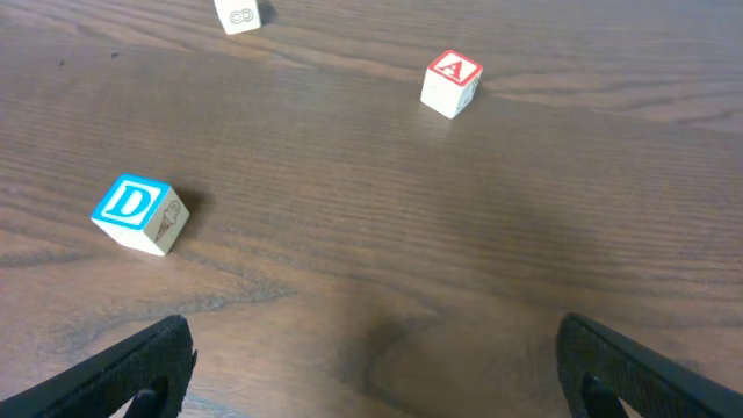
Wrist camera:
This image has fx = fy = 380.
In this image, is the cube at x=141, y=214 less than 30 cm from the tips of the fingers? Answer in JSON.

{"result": true}

